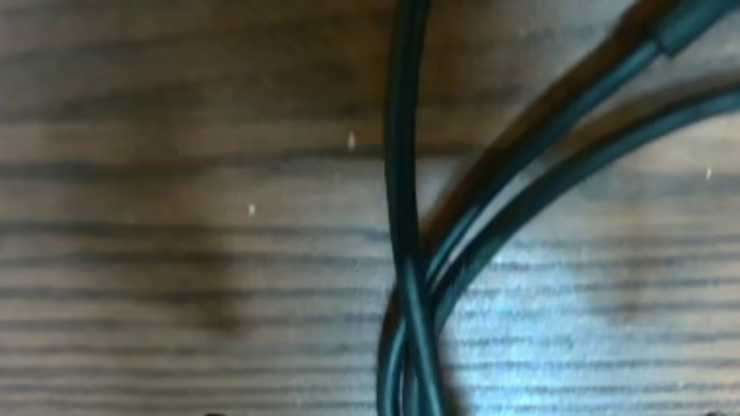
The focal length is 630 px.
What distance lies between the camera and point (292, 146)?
0.097 metres

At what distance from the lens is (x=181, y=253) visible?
10.7 centimetres

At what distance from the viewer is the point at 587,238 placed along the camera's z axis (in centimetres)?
9.8

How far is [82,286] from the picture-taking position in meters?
0.111

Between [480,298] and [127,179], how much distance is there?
0.058m

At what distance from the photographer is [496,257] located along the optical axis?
10.1 centimetres

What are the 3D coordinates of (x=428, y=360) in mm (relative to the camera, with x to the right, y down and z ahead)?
(10, 26, 106)

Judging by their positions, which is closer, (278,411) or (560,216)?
(560,216)

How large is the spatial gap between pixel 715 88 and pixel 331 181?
59 mm

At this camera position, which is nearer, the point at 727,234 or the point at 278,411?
the point at 727,234

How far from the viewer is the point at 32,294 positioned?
11.3 cm

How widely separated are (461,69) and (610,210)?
0.107 feet

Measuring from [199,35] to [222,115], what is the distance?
1.1cm

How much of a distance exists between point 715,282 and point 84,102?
0.335 ft

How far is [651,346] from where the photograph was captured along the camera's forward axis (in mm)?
105

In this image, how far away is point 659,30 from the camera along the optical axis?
8.1 centimetres

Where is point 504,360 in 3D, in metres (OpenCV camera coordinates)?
(0.024, 0.027, 0.110)

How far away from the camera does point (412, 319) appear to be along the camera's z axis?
10.3 cm

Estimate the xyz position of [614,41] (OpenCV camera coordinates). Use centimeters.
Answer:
(3.4, -2.3, 8.5)

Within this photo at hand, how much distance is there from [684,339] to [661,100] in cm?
4.4
